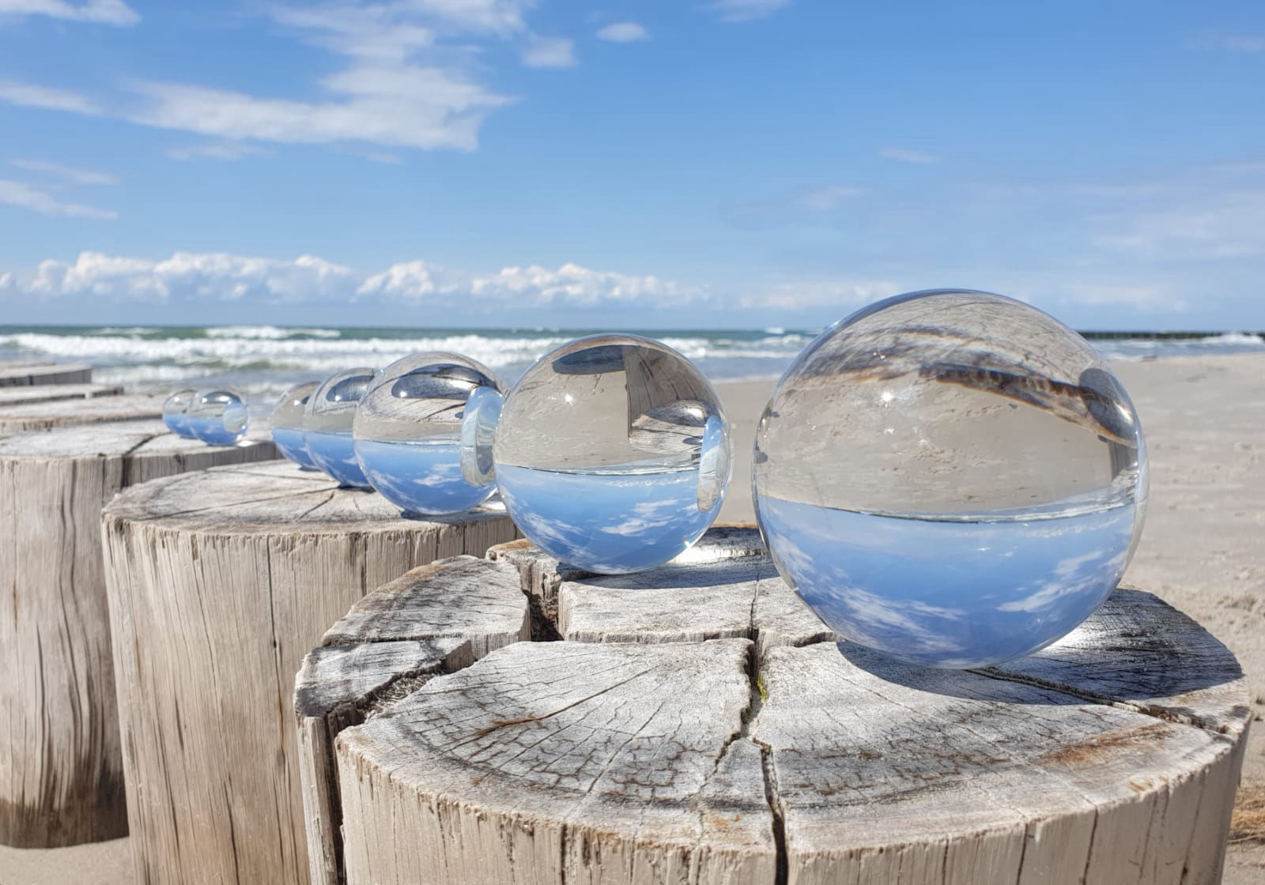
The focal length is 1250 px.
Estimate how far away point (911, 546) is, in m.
0.315
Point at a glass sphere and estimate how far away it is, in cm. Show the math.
Pixel: (949, 477)
Edges: (756, 446), (1142, 511)
Size in the image = √((1142 - 756)² + (511 - 446)²) = 391 px
Physical size ≈ 10.0 cm
Depth = focal length · physical size / size in the image = 1250 · 10.0 / 391 = 32.0 cm
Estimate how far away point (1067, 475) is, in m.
0.309
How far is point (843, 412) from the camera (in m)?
0.320
